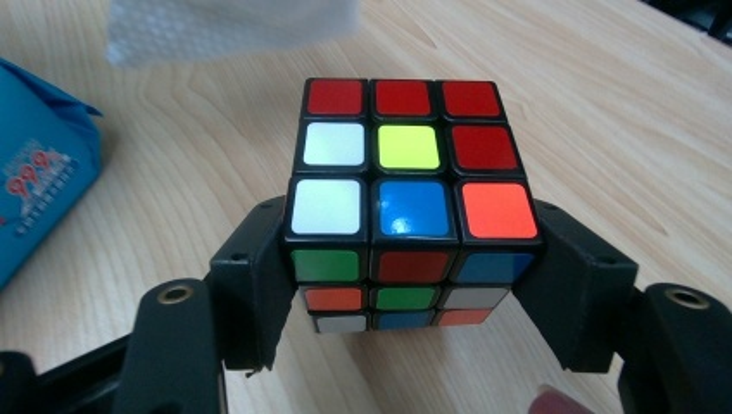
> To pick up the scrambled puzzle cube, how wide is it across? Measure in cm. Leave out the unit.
4.9
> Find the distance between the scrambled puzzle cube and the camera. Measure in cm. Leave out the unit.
7.0
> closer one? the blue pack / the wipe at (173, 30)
wipe
